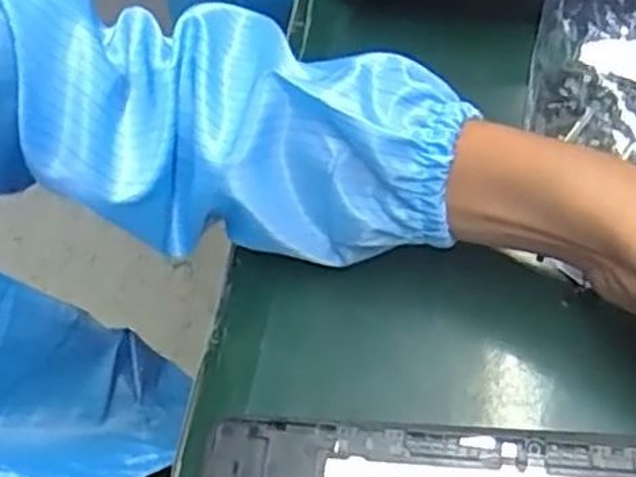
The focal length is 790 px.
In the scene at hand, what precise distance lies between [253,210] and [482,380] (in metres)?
0.119

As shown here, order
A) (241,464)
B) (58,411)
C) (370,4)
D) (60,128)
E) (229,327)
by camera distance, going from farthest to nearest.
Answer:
1. (370,4)
2. (58,411)
3. (229,327)
4. (60,128)
5. (241,464)

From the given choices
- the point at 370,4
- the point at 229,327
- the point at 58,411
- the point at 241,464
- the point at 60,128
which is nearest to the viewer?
the point at 241,464

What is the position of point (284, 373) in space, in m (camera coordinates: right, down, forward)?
(-0.014, 0.059, 0.344)

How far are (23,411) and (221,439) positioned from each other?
11.4 centimetres

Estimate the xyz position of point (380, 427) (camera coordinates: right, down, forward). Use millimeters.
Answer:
(24, 72, 298)

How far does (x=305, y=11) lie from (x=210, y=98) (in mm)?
170

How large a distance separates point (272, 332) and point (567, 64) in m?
0.206

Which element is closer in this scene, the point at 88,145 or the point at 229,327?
the point at 88,145

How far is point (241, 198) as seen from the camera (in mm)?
328

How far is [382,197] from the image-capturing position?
32.1 centimetres

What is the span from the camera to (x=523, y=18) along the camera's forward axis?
0.428 meters

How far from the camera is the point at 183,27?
34.3 centimetres

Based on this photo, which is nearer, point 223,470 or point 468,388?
point 223,470

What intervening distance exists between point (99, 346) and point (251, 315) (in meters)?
0.115

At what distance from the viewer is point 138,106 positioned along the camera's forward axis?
1.142 feet

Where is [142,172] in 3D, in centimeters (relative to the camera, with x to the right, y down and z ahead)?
(-7.2, -2.7, 33.8)

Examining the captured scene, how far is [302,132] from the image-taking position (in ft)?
1.042

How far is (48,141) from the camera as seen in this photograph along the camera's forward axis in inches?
12.71

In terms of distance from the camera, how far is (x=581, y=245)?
28.9 cm

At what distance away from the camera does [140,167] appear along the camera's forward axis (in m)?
0.339

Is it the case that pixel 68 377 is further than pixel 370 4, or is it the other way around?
pixel 370 4

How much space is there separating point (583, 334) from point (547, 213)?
73 mm
